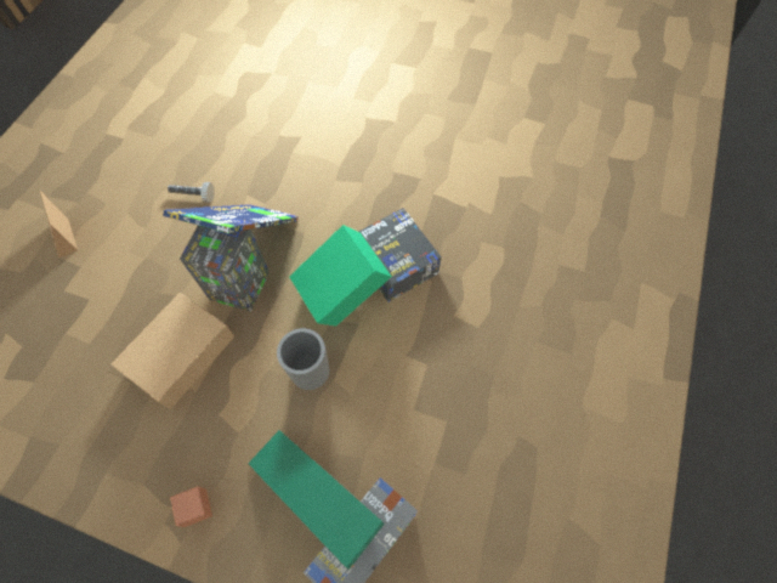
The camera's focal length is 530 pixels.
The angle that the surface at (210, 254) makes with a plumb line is 90°.
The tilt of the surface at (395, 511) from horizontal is 0°.
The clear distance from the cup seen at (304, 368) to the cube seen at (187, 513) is 14.8 cm.
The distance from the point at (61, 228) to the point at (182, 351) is 26.1 cm.
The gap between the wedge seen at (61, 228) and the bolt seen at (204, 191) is 14.2 cm.
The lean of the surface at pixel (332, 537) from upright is 60°.
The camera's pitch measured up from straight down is 26°.
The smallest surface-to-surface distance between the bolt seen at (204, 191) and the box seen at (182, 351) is 15.7 cm.
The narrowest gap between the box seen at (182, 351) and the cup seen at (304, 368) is 8.3 cm.
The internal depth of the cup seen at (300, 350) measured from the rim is 6.8 cm.
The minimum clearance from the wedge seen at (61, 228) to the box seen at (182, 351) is 18.8 cm.
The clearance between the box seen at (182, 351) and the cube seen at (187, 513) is 10.4 cm.
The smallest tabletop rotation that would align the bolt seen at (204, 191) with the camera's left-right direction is 7°.
